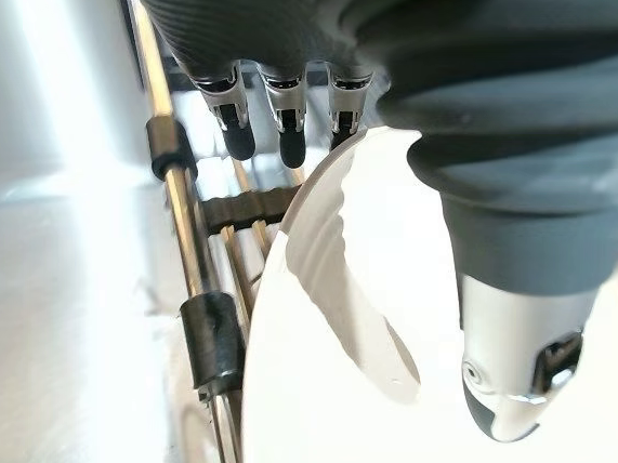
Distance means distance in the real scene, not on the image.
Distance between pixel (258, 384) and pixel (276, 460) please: The Euclidean distance from pixel (258, 384) to pixel (276, 460) measures 2.1 cm.
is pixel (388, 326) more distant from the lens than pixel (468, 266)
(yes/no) Yes
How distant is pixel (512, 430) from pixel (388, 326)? A straight line from pixel (388, 326) to pixel (512, 430) would be 4.6 cm long.
